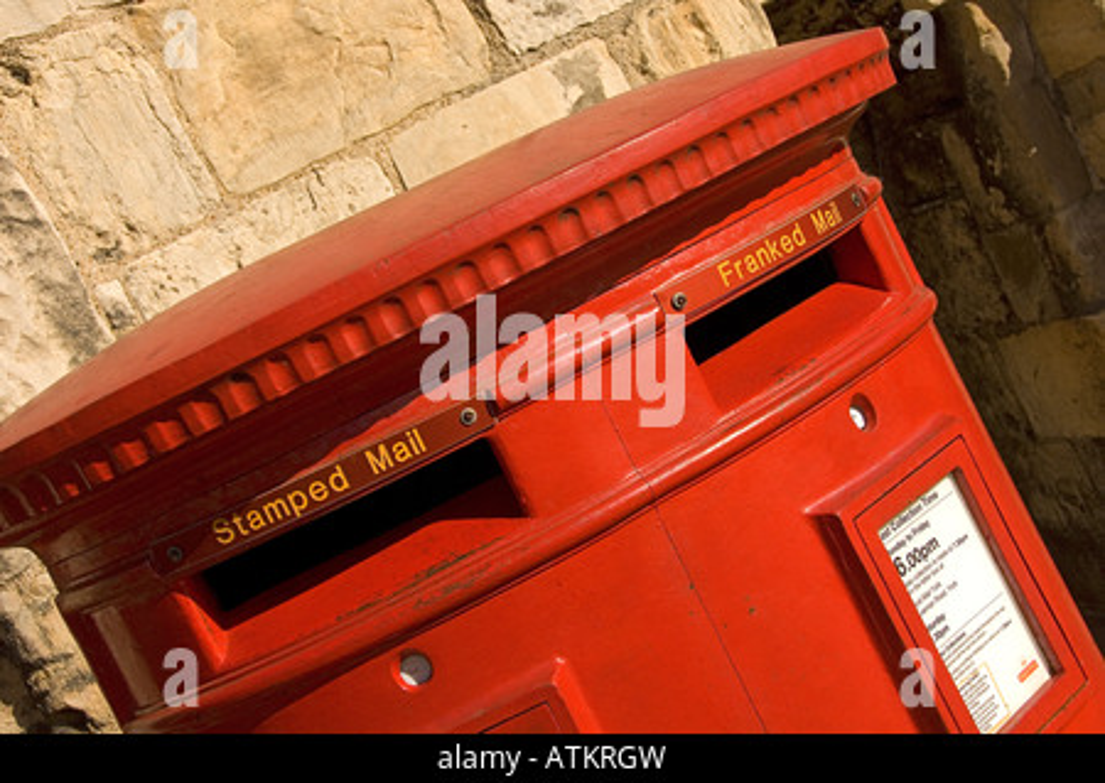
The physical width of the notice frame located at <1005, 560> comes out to 0.14 m.
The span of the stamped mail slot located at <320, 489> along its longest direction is 0.26 m.
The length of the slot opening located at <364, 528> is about 0.27 m.
